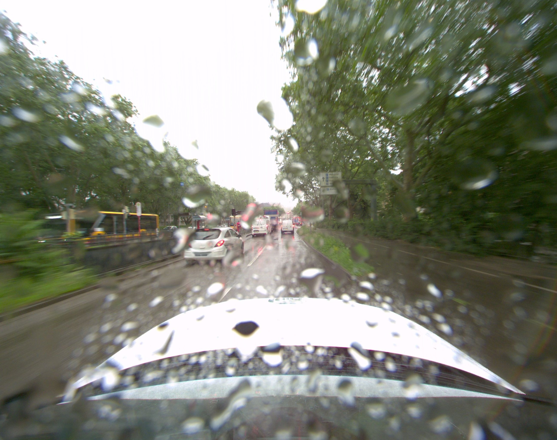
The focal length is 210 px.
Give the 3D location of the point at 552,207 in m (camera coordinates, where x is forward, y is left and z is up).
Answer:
(5.57, -7.22, 0.29)

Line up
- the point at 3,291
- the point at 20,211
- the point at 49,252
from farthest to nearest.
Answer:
the point at 20,211 > the point at 49,252 > the point at 3,291

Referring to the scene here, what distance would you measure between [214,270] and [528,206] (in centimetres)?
982

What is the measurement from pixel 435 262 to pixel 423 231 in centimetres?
429

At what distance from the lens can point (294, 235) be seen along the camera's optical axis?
2682 cm

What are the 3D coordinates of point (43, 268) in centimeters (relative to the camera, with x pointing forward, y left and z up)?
(524, 601, -123)

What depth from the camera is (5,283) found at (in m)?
4.58

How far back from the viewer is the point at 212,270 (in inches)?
304

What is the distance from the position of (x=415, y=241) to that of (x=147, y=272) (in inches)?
482

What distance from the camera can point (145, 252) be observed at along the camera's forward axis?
7590mm

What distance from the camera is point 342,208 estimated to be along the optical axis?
17.5 metres

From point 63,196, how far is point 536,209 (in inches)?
1705

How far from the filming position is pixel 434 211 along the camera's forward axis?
9.42 meters

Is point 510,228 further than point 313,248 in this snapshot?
No

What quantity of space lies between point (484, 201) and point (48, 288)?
14.7 metres

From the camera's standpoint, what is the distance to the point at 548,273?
5.04 meters

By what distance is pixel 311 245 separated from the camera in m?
13.6

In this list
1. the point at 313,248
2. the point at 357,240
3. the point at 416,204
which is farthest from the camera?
the point at 357,240

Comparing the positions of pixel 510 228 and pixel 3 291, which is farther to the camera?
pixel 510 228

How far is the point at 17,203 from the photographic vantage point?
999 inches

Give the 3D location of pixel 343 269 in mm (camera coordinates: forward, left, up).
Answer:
(6453, -1897, -1563)

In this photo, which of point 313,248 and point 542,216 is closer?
point 542,216

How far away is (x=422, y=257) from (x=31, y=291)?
1130 cm
